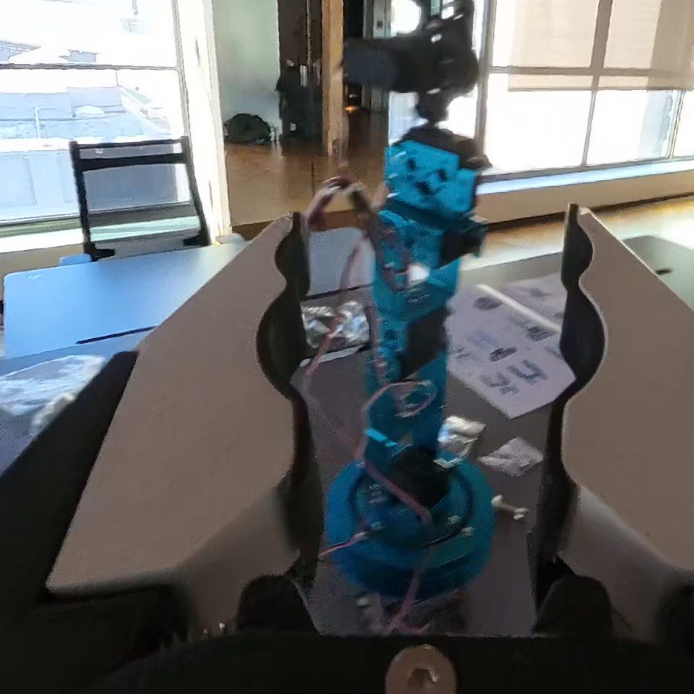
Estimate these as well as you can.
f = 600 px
Quick sanity check: the spot at (279, 178) more than 200 centimeters out from the camera? Write 1 for yes and 0 for no.
Answer: 1
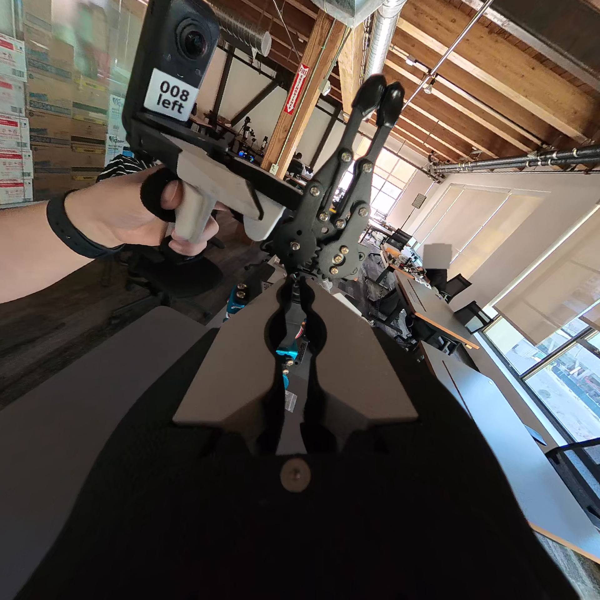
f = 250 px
Quick sanity check: the spot at (198, 233) more than 37 centimeters out from the camera? Write 1 for yes and 0 for no.
Answer: 0
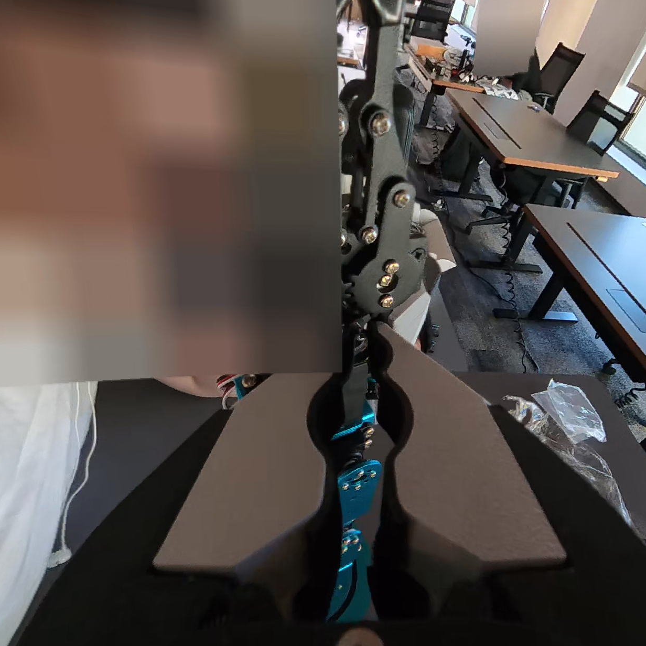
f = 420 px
Quick sanity check: the spot at (29, 407) more than 10 centimeters out from the camera? Write 1 for yes and 0 for no.
Answer: 1
